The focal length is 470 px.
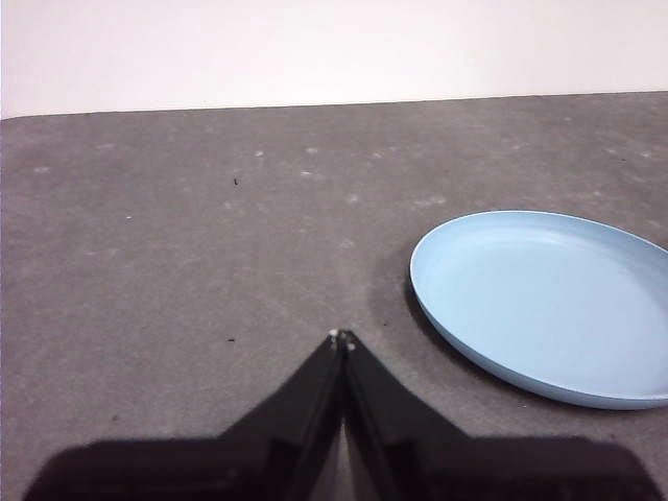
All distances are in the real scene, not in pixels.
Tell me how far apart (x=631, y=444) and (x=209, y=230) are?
33.8cm

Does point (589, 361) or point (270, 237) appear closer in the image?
point (589, 361)

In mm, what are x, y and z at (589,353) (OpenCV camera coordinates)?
(150, 62, 290)

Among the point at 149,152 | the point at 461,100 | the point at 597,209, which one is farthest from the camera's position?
the point at 461,100

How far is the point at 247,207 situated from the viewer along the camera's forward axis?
45.6cm

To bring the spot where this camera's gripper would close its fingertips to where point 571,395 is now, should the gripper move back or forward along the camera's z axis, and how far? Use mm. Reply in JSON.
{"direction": "forward", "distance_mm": 108}

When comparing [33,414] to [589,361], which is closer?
[33,414]

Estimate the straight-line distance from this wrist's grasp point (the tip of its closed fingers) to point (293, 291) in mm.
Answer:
214

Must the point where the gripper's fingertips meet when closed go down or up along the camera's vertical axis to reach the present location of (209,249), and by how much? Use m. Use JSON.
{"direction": "up", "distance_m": 0.028}

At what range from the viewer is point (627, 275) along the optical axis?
354mm

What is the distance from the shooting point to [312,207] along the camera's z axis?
459mm

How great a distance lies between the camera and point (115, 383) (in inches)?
10.61

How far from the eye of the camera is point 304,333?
307 mm

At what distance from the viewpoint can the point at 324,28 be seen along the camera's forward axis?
0.71 metres

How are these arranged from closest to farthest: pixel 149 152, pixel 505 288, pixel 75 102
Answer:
pixel 505 288 → pixel 149 152 → pixel 75 102

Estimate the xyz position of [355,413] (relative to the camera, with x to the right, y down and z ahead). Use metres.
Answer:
(0.003, 0.034, 0.100)

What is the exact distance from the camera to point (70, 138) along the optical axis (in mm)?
606

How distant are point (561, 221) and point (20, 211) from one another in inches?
18.90

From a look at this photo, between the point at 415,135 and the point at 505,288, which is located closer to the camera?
the point at 505,288

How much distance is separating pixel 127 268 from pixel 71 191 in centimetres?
17.2

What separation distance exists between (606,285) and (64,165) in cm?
55.0

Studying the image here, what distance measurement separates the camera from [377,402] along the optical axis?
0.09 meters

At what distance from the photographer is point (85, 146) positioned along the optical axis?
0.58 metres

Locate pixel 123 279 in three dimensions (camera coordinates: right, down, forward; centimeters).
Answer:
(-16.2, 2.1, 35.3)

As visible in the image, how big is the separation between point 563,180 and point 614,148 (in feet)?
0.48

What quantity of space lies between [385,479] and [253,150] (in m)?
0.55

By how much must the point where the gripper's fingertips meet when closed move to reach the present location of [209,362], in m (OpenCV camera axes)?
(-0.079, 0.040, 0.151)
